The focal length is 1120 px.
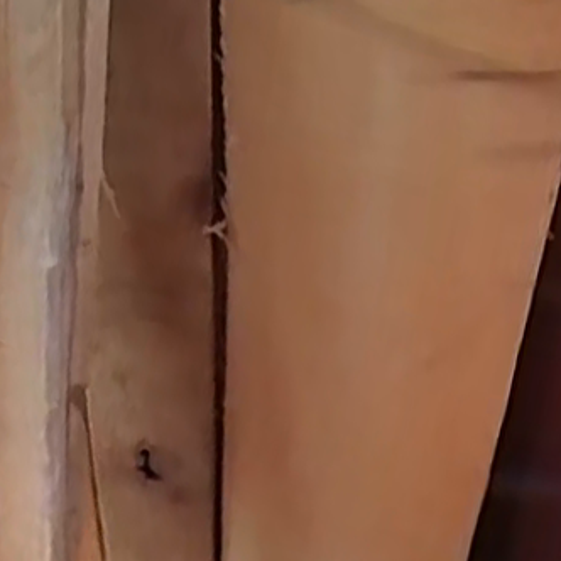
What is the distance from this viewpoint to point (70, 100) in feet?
1.145

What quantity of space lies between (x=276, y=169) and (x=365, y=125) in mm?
39

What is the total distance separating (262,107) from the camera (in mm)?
404

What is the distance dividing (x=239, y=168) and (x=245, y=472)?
0.523 ft

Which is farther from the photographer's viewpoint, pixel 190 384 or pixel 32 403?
pixel 190 384

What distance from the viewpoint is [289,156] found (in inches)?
16.25

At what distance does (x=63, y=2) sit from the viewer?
335 millimetres

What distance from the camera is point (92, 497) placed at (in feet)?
1.819

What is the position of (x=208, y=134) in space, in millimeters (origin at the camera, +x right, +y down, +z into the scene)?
(-26, -52, 411)

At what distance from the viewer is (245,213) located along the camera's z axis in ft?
1.417

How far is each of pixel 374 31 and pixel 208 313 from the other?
138 millimetres

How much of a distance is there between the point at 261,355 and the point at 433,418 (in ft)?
0.246

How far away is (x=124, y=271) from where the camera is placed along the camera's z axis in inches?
17.77

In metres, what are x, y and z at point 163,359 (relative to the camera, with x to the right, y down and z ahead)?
(-0.051, 0.034, 0.481)

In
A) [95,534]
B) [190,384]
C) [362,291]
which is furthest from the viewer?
[95,534]

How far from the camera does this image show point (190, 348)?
1.566 ft

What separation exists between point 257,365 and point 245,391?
0.055 ft

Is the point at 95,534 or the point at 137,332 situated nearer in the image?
the point at 137,332

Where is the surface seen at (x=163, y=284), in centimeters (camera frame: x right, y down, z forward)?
(-4.8, 0.2, 45.3)

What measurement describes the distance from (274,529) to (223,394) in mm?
81

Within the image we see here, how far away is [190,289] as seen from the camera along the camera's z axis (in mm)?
455

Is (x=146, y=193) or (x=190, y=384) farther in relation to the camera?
(x=190, y=384)

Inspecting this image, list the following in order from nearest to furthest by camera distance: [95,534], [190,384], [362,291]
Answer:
[362,291], [190,384], [95,534]
